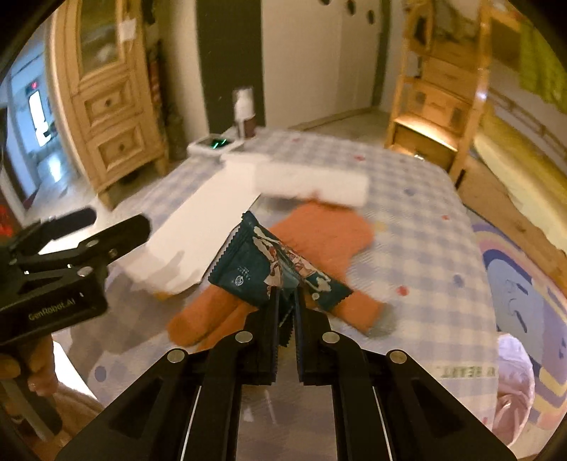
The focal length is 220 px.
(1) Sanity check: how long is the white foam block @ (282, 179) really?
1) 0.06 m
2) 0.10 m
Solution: 2
